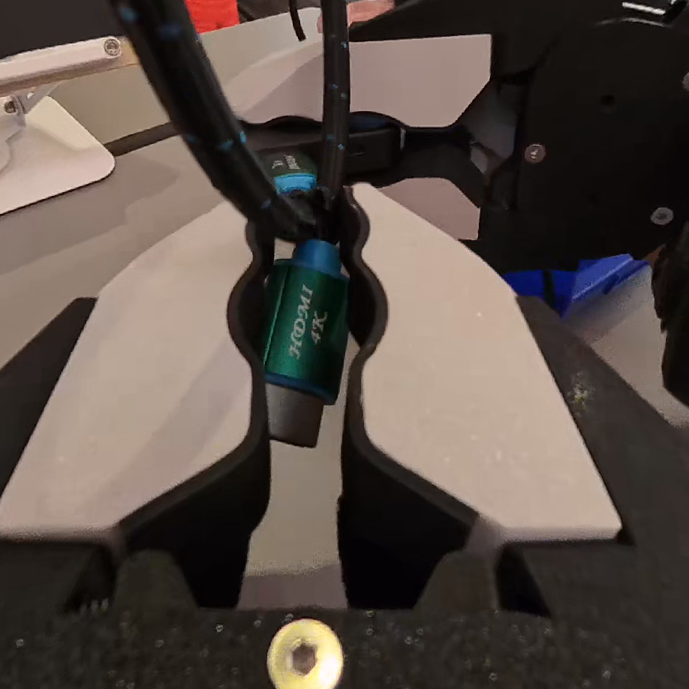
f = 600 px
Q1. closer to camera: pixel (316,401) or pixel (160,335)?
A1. pixel (160,335)

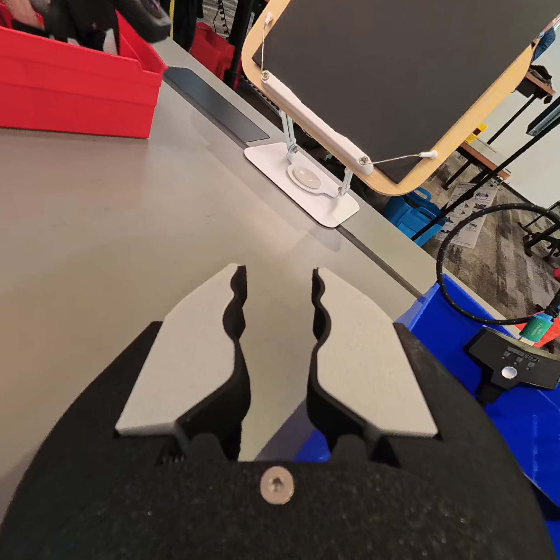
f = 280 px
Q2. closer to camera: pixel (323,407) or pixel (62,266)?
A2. pixel (323,407)

